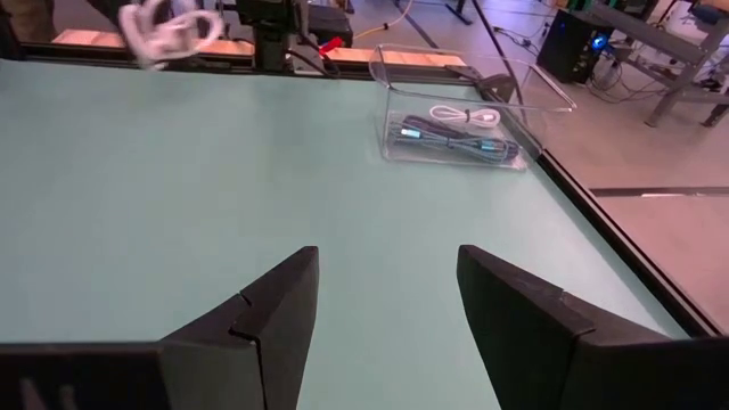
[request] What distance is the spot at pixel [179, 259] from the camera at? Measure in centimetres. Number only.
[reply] 31.8
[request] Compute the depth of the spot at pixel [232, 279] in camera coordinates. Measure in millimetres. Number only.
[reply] 310
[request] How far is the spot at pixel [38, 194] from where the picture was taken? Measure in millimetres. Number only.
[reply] 351
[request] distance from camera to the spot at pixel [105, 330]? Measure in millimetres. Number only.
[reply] 264
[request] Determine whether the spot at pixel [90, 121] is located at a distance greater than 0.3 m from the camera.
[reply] Yep.
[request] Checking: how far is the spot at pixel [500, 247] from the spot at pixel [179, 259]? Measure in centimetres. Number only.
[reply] 30.5
